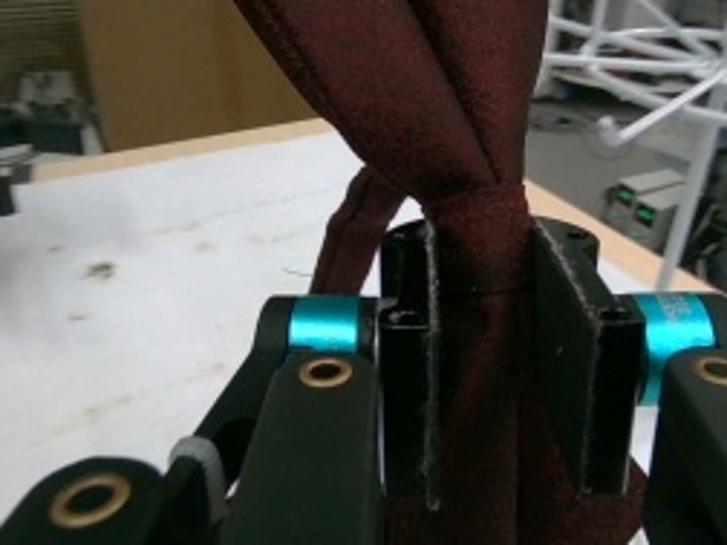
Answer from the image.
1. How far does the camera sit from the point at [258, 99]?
81.8 in.
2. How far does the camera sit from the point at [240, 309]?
16.7 in.
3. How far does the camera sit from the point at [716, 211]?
60.0 in.
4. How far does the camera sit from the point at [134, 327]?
16.2 in.
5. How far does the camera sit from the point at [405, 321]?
3.3 in.
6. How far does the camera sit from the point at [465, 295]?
4.0 in.
